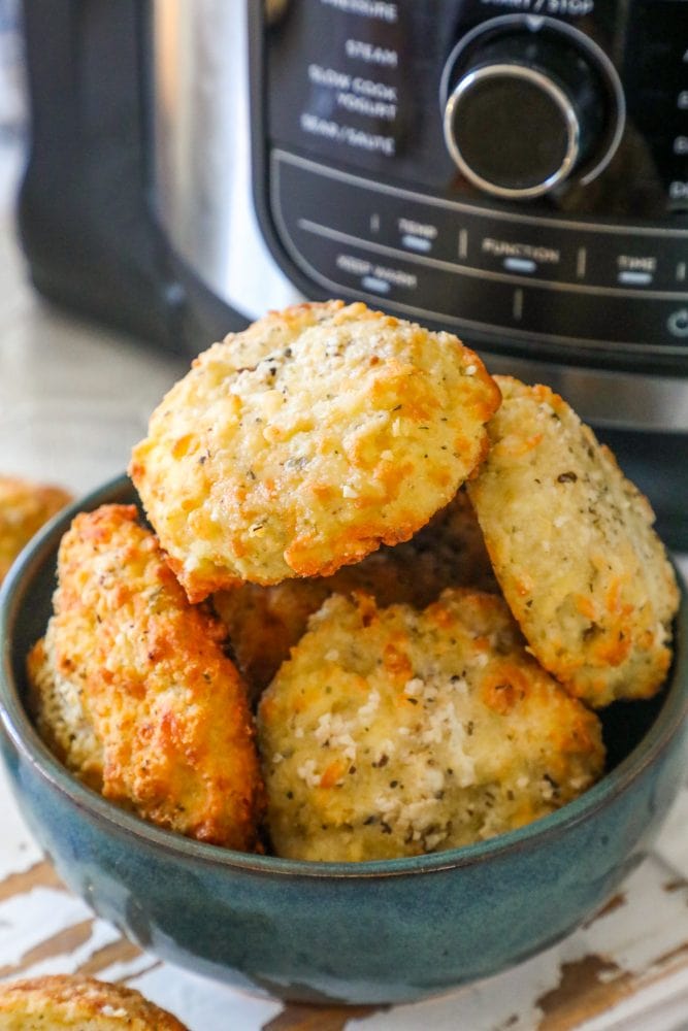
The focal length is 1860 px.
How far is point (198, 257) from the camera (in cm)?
58.9
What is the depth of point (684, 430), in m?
0.53
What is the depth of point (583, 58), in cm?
47.4
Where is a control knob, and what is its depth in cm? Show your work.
Pixel: (523, 113)
Opposite edges: (473, 184), (575, 43)
Apparent size = √((575 - 473)² + (184 - 43)²) = 174 px
True size ≈ 4.4 cm
Distance from the camera = focal length × true size / apparent size = 1860 × 4.4 / 174 = 47.0 cm
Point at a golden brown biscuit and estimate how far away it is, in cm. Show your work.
Pixel: (309, 443)
Opposite edges: (149, 514), (483, 366)
Apparent size = √((483 - 149)² + (514 - 366)²) = 365 px
True size ≈ 7.8 cm
Distance from the camera = focal length × true size / apparent size = 1860 × 7.8 / 365 = 39.7 cm
